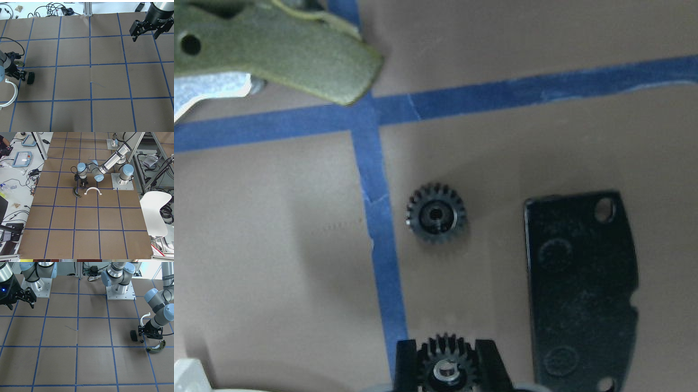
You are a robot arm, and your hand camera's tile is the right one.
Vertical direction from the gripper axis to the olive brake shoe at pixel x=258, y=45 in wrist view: up
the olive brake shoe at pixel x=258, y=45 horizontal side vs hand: left
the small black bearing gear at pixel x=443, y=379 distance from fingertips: 1.5 cm
